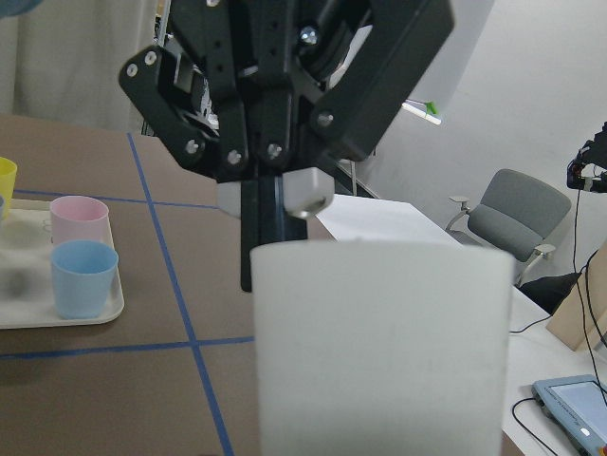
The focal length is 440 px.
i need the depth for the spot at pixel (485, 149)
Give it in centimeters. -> 288
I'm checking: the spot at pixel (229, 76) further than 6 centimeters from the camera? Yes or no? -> yes
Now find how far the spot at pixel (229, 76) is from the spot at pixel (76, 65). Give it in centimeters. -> 168
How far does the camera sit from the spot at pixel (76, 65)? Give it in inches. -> 61
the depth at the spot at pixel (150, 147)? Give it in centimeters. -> 115
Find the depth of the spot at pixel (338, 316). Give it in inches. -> 5
